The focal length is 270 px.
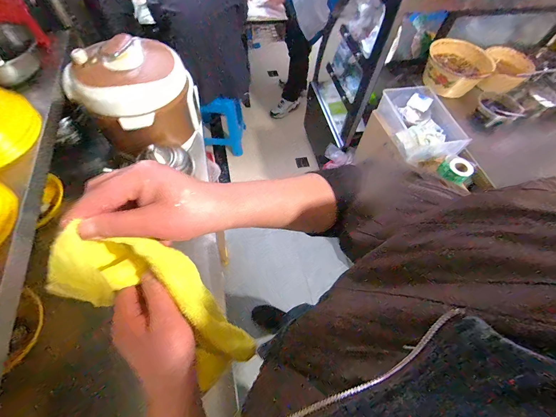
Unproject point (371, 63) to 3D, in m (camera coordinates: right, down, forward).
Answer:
(0.413, -0.640, 1.175)

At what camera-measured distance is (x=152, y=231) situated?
0.732ft

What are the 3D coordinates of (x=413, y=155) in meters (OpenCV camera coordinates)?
(0.463, -0.180, 0.913)

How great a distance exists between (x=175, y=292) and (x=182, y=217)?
91 millimetres

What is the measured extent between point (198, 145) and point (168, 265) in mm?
632

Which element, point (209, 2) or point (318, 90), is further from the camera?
point (318, 90)

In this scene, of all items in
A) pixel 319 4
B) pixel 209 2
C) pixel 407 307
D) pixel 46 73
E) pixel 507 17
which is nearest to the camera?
pixel 407 307

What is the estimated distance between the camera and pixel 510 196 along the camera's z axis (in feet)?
0.59

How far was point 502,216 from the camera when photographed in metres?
0.18

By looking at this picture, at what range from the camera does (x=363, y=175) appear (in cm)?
121.5

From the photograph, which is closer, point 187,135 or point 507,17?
point 187,135

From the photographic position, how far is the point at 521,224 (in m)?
0.17

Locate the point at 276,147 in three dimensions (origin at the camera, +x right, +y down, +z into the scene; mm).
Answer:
(-17, -527, 2285)

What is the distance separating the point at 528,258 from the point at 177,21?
1861mm

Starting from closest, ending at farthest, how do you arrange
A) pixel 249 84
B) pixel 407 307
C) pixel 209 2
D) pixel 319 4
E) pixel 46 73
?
pixel 407 307 < pixel 46 73 < pixel 209 2 < pixel 319 4 < pixel 249 84

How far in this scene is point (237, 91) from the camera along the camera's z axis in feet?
6.56

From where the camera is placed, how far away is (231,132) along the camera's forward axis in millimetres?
1912

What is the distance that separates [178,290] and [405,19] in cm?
146.2

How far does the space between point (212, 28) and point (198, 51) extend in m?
0.16

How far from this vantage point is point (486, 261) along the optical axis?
17.6cm

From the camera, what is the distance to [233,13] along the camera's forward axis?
4.926 feet

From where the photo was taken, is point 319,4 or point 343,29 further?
point 319,4

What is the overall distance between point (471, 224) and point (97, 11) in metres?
1.07
